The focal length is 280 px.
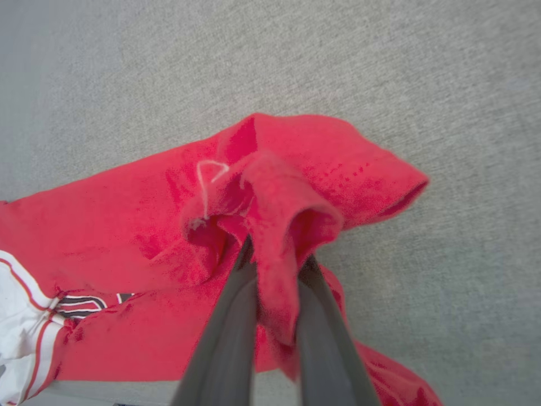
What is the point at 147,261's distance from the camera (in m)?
0.172

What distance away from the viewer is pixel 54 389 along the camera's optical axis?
0.241 meters

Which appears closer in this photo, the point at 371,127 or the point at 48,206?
the point at 371,127

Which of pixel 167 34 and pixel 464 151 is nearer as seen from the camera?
pixel 464 151

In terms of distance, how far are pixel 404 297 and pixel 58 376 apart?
28.0 cm

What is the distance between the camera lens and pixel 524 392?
11.0 centimetres

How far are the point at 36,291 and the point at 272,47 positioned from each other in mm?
267

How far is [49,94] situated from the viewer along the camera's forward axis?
0.794 feet

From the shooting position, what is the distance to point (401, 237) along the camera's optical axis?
0.125m

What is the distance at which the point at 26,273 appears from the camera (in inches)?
9.10

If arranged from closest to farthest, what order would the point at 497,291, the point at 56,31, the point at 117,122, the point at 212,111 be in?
the point at 497,291, the point at 212,111, the point at 117,122, the point at 56,31

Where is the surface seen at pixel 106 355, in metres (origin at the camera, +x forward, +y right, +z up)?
(0.194, -0.118, -0.110)

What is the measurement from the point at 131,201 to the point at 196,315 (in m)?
0.085

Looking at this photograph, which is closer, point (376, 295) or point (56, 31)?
point (376, 295)

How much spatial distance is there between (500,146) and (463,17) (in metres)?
0.057

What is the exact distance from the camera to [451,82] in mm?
114

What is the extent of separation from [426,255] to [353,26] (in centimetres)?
11.1

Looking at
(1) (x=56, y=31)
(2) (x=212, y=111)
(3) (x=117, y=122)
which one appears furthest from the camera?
(1) (x=56, y=31)

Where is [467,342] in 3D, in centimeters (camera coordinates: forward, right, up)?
(11.7, 8.4, -6.0)

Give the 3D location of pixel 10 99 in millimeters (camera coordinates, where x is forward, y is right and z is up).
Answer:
(281, -280, 112)

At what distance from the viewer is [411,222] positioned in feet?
0.403

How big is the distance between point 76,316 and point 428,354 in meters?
0.247

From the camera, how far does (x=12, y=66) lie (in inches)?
11.30
